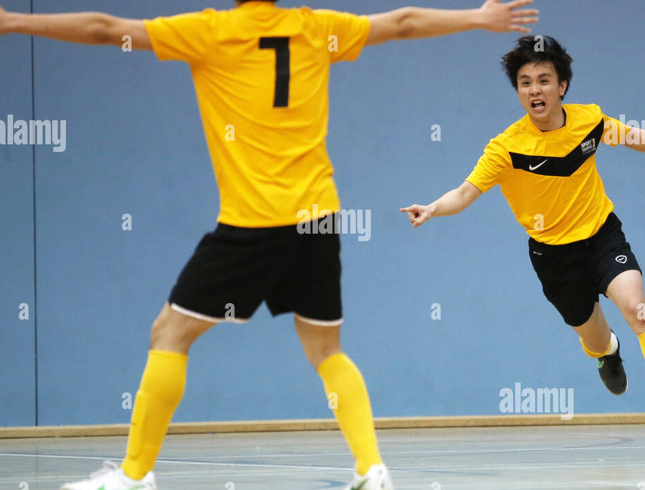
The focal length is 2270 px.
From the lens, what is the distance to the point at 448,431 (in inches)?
573

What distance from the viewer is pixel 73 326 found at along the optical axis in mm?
15014

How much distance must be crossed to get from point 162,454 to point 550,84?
2.89m

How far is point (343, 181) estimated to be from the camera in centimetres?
1537

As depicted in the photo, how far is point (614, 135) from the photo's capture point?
10.4 m

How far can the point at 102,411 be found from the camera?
15.0 meters

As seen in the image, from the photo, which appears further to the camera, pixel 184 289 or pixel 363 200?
pixel 363 200

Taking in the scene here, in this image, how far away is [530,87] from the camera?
10053mm

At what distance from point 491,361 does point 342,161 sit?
1.70 metres

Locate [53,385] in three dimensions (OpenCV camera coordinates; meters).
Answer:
(-1.77, 0.92, 14.98)

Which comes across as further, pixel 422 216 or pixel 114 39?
pixel 422 216

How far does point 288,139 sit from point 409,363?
8655 mm

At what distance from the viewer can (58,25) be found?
651 cm

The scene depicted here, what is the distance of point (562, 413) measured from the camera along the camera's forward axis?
15417 mm

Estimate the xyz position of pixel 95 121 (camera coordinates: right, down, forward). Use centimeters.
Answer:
(-150, -82, 1510)

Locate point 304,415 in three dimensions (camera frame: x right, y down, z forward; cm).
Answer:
(-12, 114, 1527)

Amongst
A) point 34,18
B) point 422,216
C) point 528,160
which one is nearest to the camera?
point 34,18

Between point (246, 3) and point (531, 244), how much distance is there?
430 centimetres

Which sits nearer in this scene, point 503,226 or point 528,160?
point 528,160

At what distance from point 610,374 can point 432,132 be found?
4.13 m

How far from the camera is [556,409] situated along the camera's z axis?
15.4 meters

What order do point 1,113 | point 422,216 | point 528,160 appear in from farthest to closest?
point 1,113, point 528,160, point 422,216

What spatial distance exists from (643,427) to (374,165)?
101 inches
